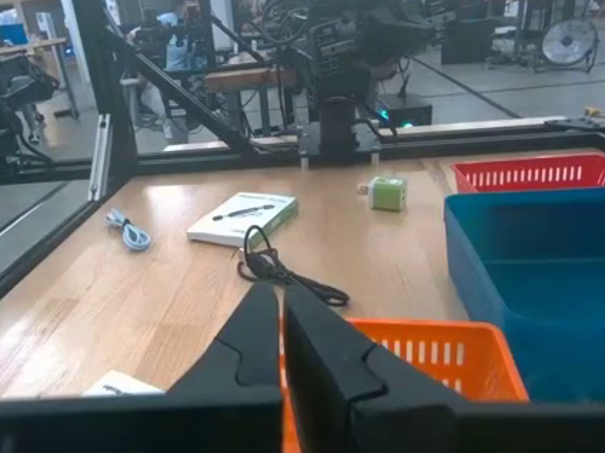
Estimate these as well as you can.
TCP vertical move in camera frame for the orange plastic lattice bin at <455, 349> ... down
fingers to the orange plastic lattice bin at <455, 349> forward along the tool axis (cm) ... 12.8
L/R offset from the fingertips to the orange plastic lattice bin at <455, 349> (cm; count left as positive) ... -10.6
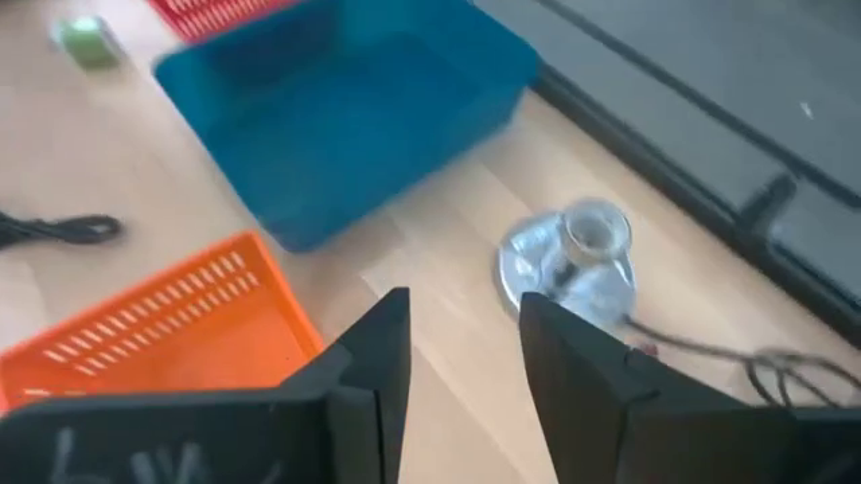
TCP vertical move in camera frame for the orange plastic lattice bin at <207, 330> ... down
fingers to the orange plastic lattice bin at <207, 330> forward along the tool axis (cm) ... 16.0
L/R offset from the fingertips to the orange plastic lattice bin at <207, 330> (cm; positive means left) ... 16.3
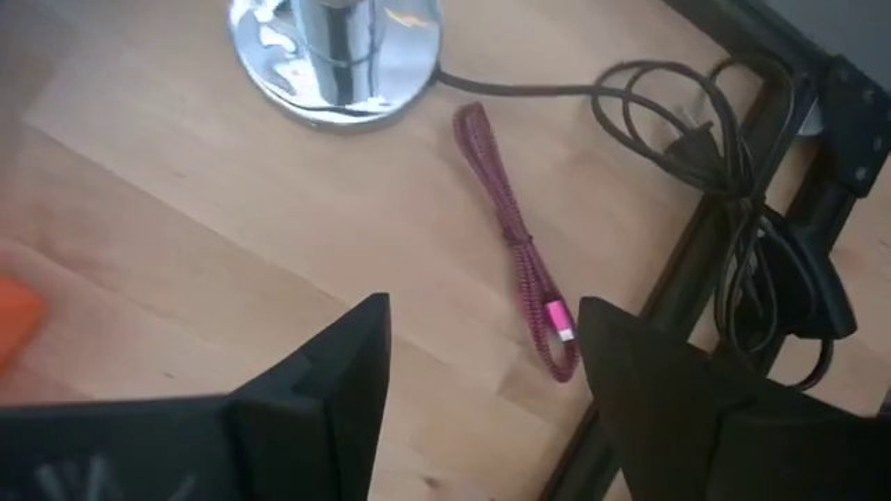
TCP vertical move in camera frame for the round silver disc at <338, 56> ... up
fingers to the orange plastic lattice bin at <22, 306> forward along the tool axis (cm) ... 7.6
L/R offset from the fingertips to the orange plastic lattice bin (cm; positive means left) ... 19.3
